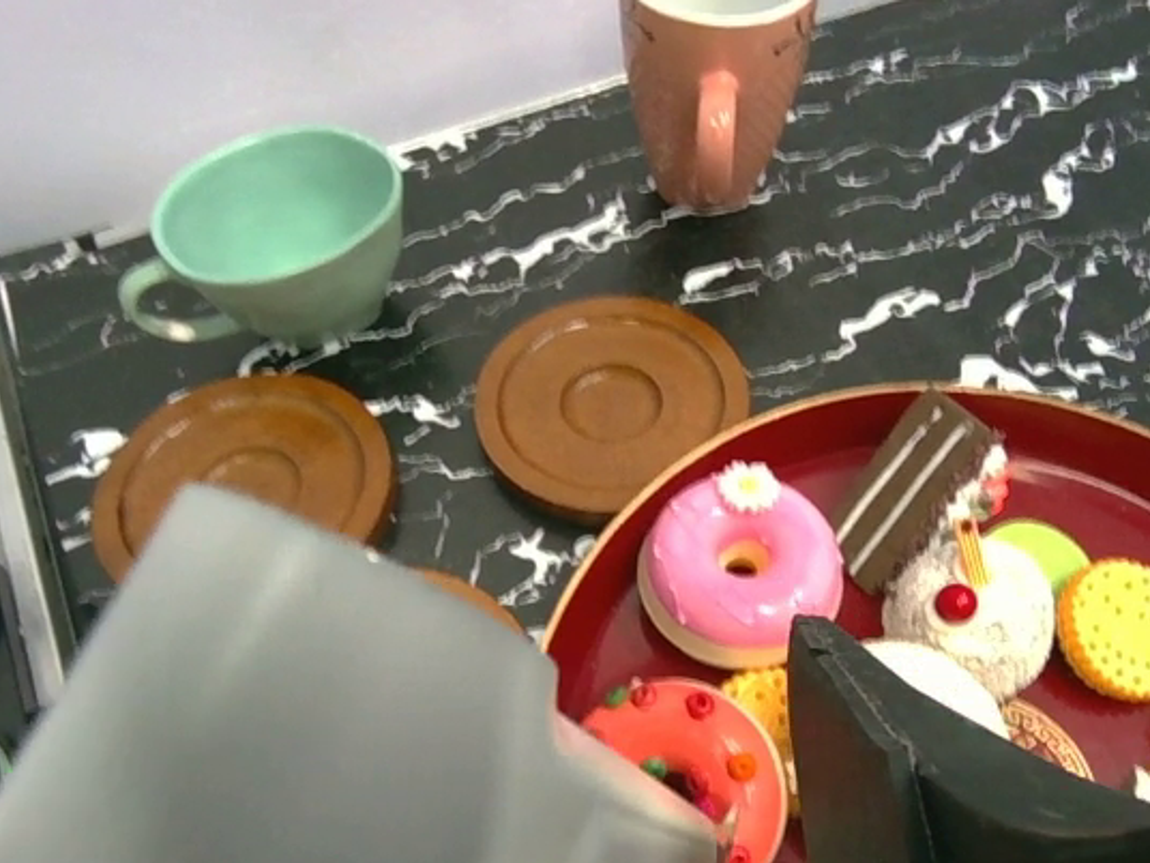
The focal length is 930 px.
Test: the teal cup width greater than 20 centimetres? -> No.
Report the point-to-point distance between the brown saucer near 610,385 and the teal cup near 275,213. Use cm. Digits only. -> 16.0
